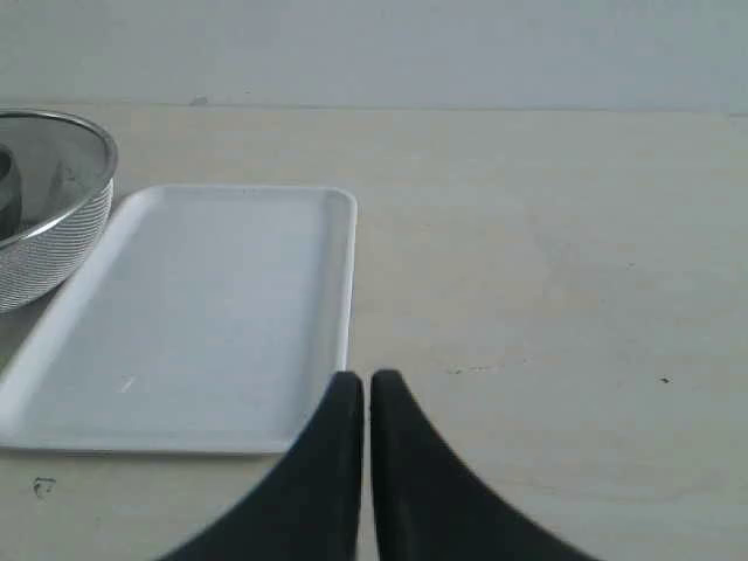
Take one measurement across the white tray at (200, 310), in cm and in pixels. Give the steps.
True size: about 19.0 cm
Opposite edges: (42, 316), (348, 322)
Size in pixels = sqrt((348 - 42)^2 + (322 - 316)^2) = 306 px
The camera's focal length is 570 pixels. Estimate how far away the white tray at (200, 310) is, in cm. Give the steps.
Depth = focal length * true size / size in pixels = 570 * 19.0 / 306 = 35.4 cm
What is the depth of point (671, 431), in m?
0.307
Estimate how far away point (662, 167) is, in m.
0.541
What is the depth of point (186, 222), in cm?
46.4
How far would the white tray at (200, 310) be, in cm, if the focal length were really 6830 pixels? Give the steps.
Depth = focal length * true size / size in pixels = 6830 * 19.0 / 306 = 424.1 cm
